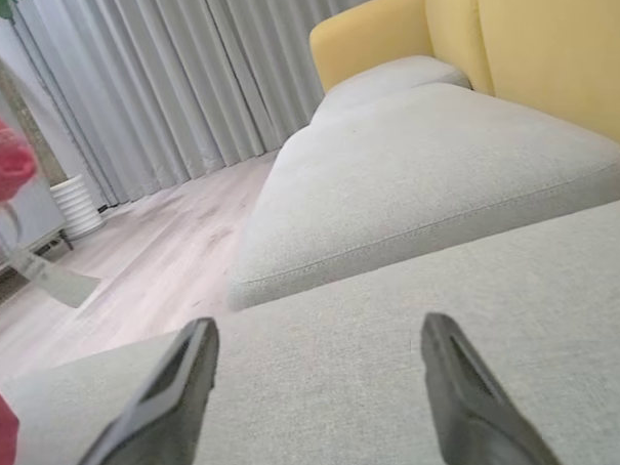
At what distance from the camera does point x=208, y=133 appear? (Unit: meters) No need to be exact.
Approx. 3.84 m
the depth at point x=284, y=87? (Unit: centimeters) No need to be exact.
Approx. 369 cm
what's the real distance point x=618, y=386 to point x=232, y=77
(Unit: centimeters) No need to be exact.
Approx. 372 cm
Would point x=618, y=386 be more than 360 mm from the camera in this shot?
No
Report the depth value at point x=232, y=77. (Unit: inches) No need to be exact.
Approx. 145 in
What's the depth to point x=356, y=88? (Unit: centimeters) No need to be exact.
Approx. 221 cm
